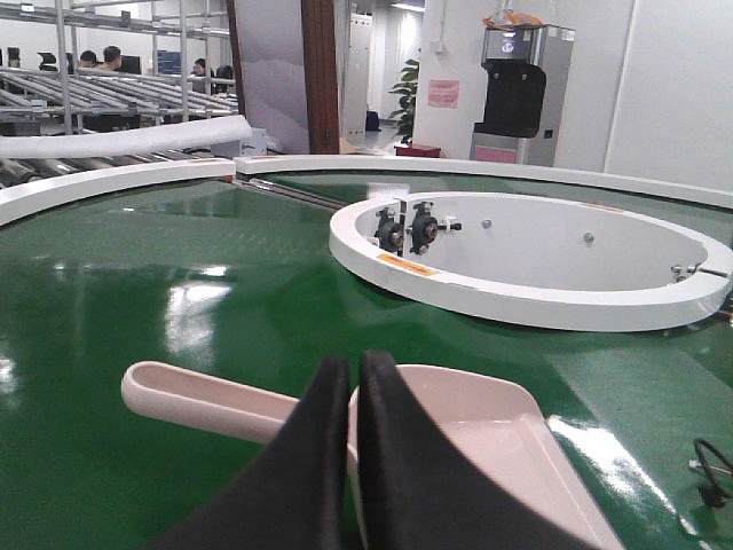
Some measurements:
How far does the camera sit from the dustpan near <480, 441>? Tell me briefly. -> 0.409 m, roughly.
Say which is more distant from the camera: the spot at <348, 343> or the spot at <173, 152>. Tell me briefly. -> It's the spot at <173, 152>.
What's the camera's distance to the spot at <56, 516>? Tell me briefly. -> About 0.330 m from the camera.
